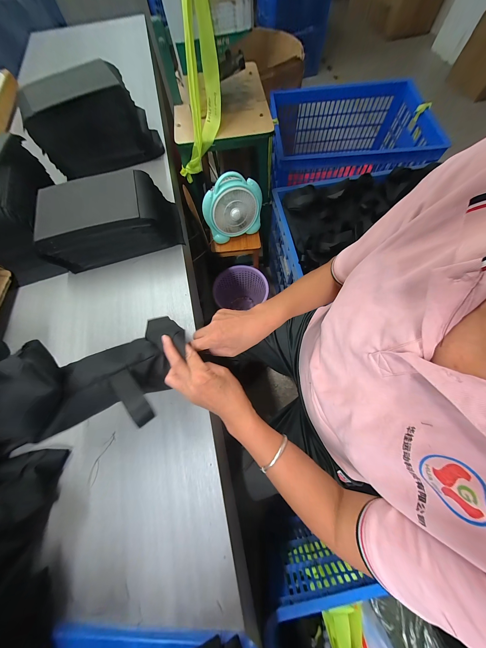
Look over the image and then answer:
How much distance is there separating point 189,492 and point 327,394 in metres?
0.302

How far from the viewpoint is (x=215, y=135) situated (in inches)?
26.26

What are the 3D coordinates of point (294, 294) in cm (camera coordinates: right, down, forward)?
(9.1, -5.2, 36.8)

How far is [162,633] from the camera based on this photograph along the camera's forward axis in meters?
0.299

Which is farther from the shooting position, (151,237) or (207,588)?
(151,237)

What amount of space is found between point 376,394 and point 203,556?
379mm

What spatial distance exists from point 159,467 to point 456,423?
0.433 metres

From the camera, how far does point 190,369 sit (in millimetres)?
298

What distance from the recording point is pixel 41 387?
219 millimetres

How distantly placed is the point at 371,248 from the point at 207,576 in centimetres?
55.4

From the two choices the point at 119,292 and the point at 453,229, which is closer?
the point at 453,229

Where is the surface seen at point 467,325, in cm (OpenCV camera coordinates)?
(18.0, 0.1, 16.5)

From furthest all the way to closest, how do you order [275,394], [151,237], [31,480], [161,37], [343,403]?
[275,394] → [161,37] → [151,237] → [31,480] → [343,403]

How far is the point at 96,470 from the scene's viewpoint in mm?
383

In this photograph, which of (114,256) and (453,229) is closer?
(453,229)

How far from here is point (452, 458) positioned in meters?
0.167

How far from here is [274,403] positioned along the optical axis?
1.090m

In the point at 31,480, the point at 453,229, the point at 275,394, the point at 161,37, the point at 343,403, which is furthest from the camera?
the point at 275,394

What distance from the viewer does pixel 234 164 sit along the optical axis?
44.15 inches

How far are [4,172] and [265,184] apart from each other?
1.278 metres

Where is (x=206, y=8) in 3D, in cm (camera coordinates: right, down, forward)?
(-9.3, -80.3, 52.4)

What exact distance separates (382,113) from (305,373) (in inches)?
71.82

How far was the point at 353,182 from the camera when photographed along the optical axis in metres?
0.870
